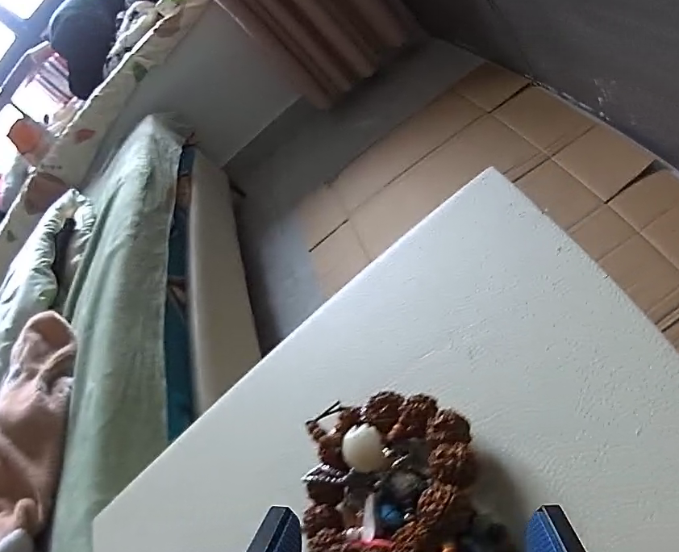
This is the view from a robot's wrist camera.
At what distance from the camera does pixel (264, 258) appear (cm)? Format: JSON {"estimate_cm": 136.7}
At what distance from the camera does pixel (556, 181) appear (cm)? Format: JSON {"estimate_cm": 84.8}
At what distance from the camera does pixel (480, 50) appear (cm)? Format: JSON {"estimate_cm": 125.3}
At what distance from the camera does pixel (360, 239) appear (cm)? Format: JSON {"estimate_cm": 112.6}
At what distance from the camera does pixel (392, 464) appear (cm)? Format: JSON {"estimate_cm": 19.3}
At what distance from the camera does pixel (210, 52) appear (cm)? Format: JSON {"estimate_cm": 150.5}
